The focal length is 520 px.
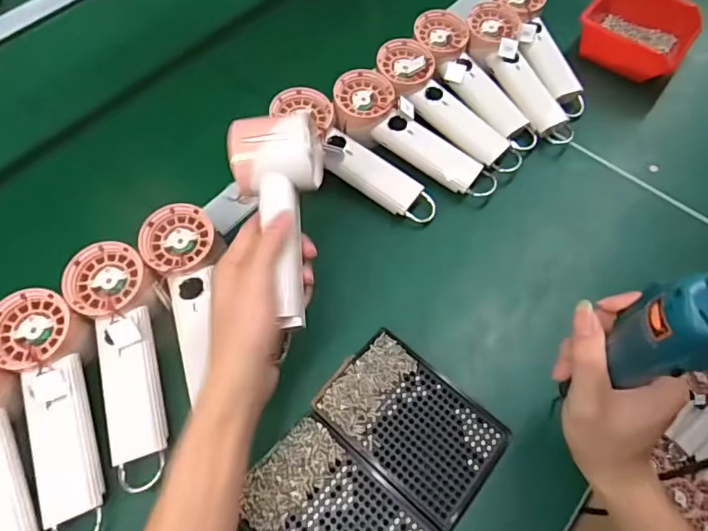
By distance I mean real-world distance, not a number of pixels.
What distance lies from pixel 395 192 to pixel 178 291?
218 mm

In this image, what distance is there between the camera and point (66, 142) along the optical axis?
2.127 ft

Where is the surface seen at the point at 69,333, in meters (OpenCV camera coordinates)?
(-0.224, 0.052, 0.449)

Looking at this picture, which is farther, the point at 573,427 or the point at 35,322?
the point at 35,322

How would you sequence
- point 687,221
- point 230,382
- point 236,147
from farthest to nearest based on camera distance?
point 687,221, point 236,147, point 230,382

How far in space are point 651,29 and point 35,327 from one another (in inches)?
28.94

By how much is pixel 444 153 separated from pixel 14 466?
1.460 feet

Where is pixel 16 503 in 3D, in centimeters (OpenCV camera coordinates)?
(-24.0, 16.9, 42.2)

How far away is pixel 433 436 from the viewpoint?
0.43 meters

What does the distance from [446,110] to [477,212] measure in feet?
0.39

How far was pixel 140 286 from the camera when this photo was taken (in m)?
0.46

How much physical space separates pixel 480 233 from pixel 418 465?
22.4 cm

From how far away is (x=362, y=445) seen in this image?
1.395ft

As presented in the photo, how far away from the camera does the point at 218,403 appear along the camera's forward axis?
0.35m

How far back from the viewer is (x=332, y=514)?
40.8 cm

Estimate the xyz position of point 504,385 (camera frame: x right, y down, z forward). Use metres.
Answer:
(0.133, 0.103, 0.457)

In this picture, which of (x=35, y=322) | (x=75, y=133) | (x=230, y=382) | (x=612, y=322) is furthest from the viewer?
(x=75, y=133)

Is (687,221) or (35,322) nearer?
(35,322)

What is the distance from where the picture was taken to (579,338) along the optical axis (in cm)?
30.5

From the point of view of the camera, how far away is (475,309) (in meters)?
0.48

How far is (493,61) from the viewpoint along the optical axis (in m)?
0.57

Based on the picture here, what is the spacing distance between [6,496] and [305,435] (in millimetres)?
215

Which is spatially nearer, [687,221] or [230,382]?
[230,382]
